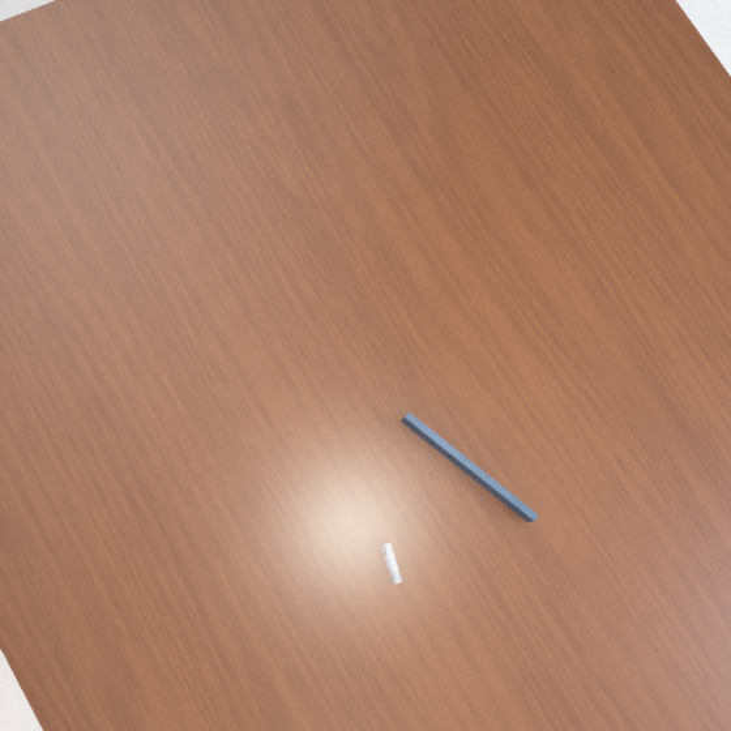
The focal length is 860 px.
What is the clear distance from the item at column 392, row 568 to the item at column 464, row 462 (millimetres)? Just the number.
118
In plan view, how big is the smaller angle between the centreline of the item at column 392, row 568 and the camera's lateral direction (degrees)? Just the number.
73
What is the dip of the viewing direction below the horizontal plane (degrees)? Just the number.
73
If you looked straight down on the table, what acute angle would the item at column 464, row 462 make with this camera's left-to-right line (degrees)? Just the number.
38
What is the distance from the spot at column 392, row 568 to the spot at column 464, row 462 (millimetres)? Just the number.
142
